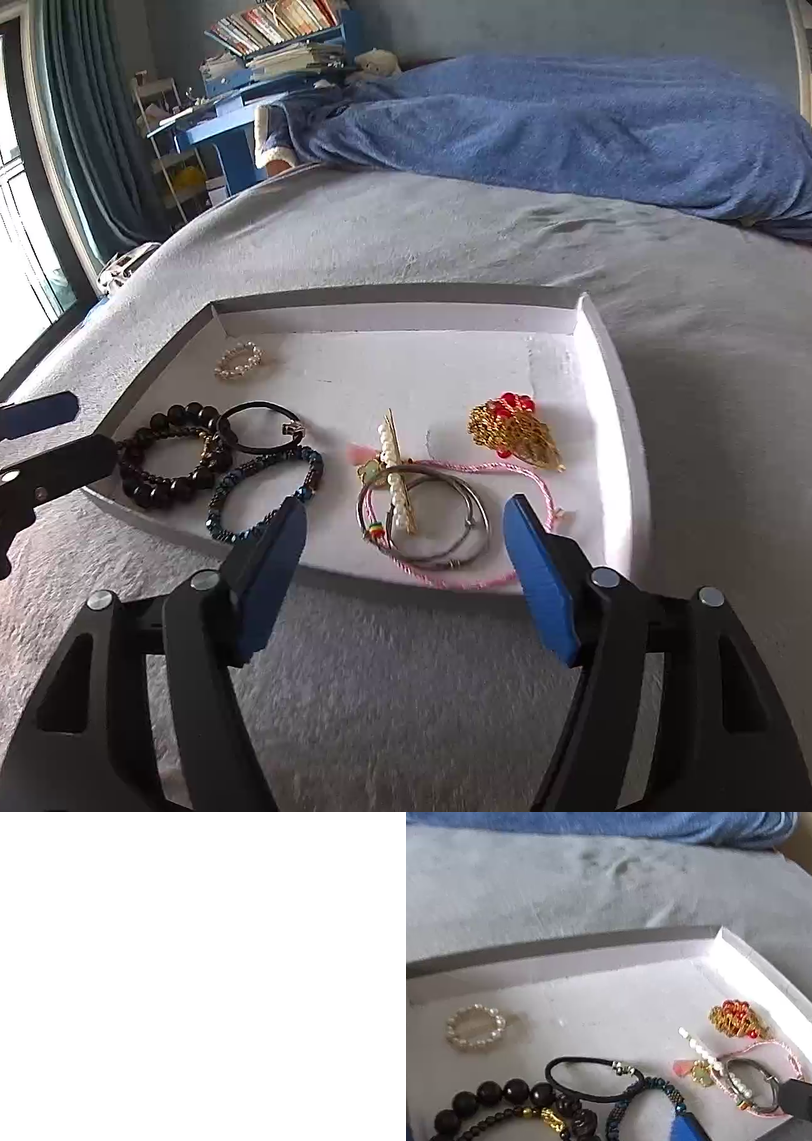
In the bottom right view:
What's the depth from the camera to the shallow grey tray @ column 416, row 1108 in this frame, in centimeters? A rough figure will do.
16 cm
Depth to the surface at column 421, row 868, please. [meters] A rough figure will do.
0.46 m
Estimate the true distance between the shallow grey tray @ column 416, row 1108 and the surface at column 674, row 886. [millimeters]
470 mm
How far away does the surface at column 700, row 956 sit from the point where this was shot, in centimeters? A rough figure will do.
35 cm
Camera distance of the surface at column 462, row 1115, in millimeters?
168 mm
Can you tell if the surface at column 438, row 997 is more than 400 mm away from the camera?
No
